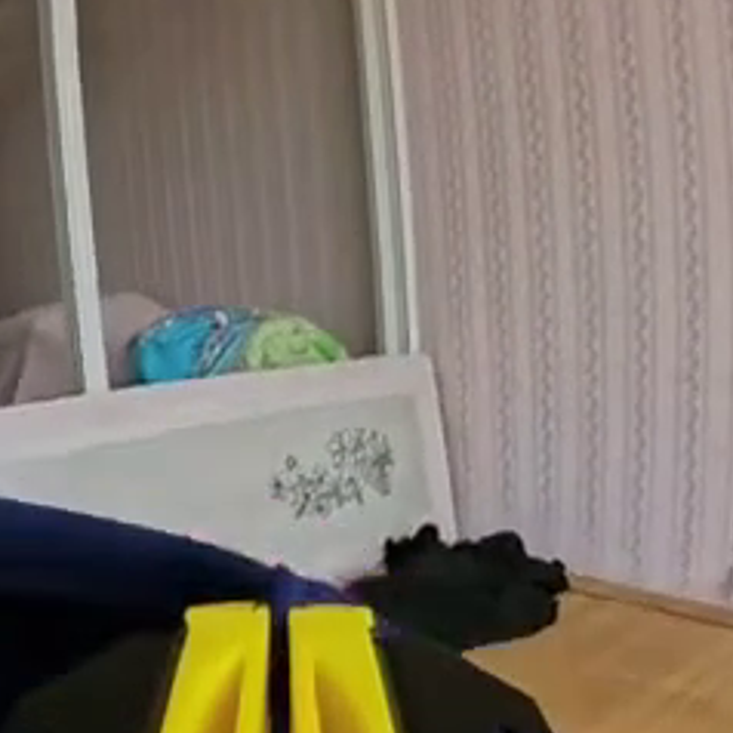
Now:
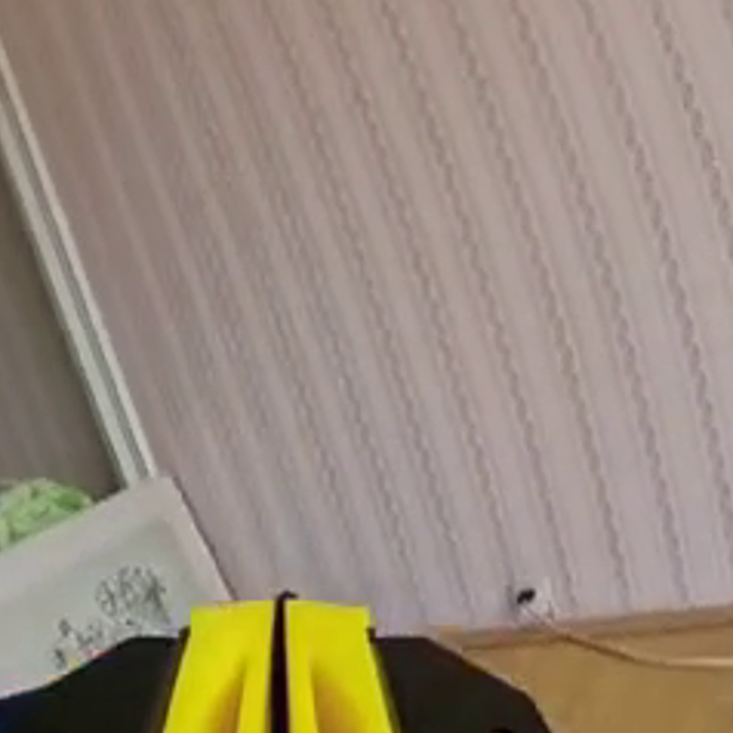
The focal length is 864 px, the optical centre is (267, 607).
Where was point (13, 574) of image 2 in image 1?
[255, 396]
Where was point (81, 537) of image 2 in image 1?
[329, 384]
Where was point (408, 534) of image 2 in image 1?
[649, 487]
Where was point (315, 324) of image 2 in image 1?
[625, 256]
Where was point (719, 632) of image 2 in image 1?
out of view
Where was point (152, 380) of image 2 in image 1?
[443, 264]
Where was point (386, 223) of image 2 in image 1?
[726, 179]
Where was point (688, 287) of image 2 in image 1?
out of view
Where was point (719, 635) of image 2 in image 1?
out of view
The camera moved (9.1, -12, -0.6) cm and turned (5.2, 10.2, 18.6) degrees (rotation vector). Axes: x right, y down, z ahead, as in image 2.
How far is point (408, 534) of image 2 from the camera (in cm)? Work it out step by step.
Match in image 1: (649, 487)
Lens distortion: too large to triangulate
Depth by eye ≈ 182.8 cm
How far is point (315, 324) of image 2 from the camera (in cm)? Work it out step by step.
Match in image 1: (625, 256)
Lens distortion: too large to triangulate
Depth by eye ≈ 172.2 cm
